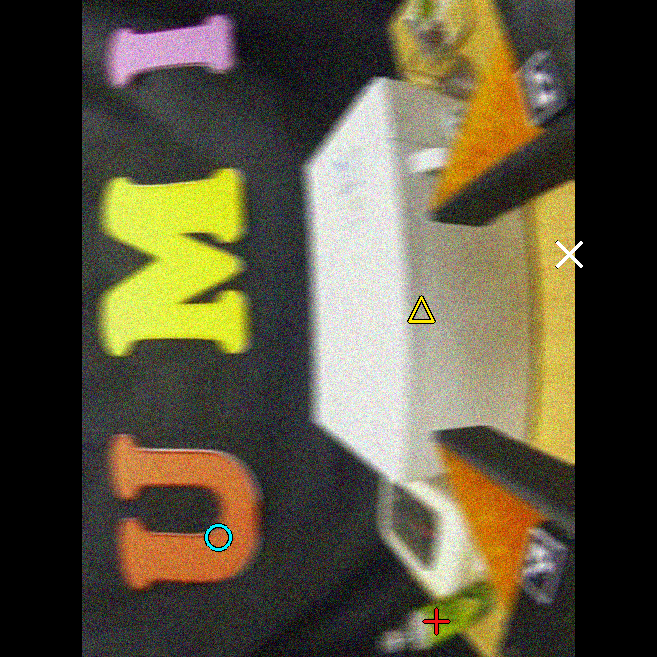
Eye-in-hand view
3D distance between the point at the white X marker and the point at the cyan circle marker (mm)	737
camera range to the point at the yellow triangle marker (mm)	361
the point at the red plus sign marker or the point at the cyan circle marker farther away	point at the cyan circle marker
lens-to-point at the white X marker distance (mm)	401
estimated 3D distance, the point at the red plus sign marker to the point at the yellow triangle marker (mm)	399
